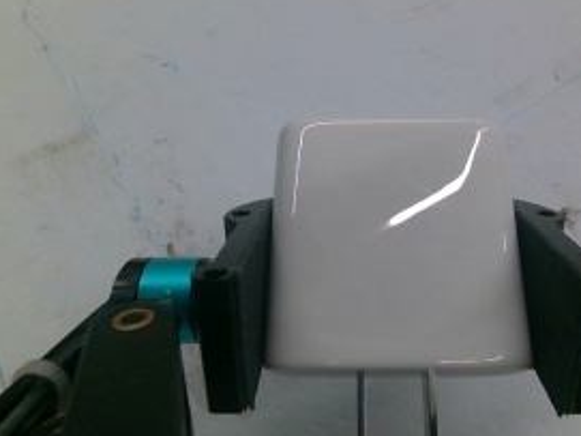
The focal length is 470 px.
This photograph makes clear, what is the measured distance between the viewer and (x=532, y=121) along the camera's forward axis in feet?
0.526

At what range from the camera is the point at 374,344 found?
76 millimetres

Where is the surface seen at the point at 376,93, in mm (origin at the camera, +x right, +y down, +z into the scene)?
(33, -47, 174)

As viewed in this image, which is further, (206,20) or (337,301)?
(206,20)

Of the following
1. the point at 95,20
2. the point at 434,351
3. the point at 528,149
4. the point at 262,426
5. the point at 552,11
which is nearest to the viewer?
the point at 434,351

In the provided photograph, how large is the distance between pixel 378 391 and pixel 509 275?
2.71 inches

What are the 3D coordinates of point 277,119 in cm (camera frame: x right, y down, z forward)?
(-0.4, -3.6, 17.4)

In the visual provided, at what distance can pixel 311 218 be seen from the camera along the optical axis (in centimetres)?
8.3

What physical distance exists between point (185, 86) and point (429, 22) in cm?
10.1

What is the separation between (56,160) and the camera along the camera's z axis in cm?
17.7

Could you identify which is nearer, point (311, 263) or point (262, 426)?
point (311, 263)

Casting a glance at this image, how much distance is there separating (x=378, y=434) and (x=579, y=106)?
13.5 cm

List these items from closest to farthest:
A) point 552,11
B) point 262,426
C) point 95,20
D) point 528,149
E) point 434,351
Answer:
1. point 434,351
2. point 262,426
3. point 528,149
4. point 552,11
5. point 95,20

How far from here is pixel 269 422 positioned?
130mm

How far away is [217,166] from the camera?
16.8cm

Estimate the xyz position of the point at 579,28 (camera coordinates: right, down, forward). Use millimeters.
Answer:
(117, -76, 176)

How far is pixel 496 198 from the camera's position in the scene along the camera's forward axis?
7.9cm

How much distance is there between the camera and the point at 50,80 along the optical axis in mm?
194

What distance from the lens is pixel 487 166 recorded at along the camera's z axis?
0.269 ft

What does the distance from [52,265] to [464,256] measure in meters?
0.135

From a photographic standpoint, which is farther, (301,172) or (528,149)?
(528,149)

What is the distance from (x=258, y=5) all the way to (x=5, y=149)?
0.365ft

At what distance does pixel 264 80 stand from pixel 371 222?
116 millimetres
